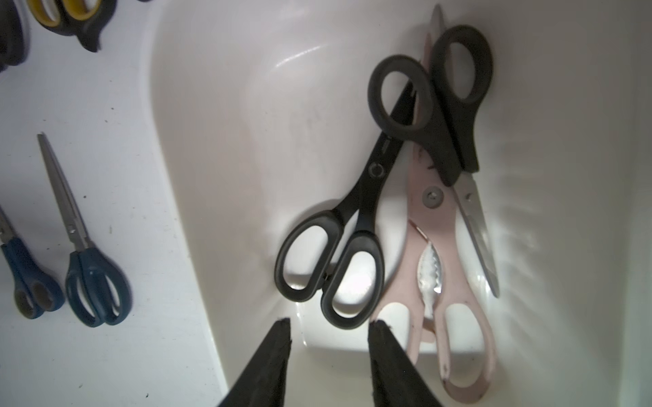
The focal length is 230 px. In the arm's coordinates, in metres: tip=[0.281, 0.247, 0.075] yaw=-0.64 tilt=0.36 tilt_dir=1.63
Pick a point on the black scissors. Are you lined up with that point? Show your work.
Black scissors: pixel (331, 219)
Where the gripper would land: (346, 267)
Offset right in the picture ≈ -0.010 m
Offset up in the picture ≈ 0.030 m
Picture right, in the arm's axes = (cos(yaw), sin(yaw)) = (cos(-0.64), sin(-0.64)) = (0.802, -0.597)
Picture up, in the arm's axes = (-sin(yaw), cos(yaw)) = (0.597, 0.802)
Move = offset right × picture right + offset up × picture up = -0.010 × (0.802, -0.597) + 0.030 × (0.597, 0.802) = (0.010, 0.030) m
New position = tip + move = (0.281, 0.247) + (0.010, 0.030) = (0.291, 0.277) m
Length of the move = √(0.010² + 0.030²) = 0.032 m
Lined up (within 0.02 m)? 0.032 ≥ 0.02, so no
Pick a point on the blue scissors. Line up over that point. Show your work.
Blue scissors: pixel (91, 270)
Where the gripper would land: (346, 267)
Offset right in the picture ≈ -0.227 m
Offset up in the picture ≈ -0.028 m
Picture right, in the arm's axes = (cos(yaw), sin(yaw)) = (cos(-0.64), sin(-0.64)) = (0.802, -0.597)
Picture up, in the arm's axes = (-sin(yaw), cos(yaw)) = (0.597, 0.802)
Move = offset right × picture right + offset up × picture up = -0.227 × (0.802, -0.597) + (-0.028) × (0.597, 0.802) = (-0.199, 0.113) m
New position = tip + move = (0.281, 0.247) + (-0.199, 0.113) = (0.082, 0.360) m
Length of the move = √((-0.199)² + 0.113²) = 0.229 m
Lined up before the move (within 0.02 m)? 0.229 ≥ 0.02, so no
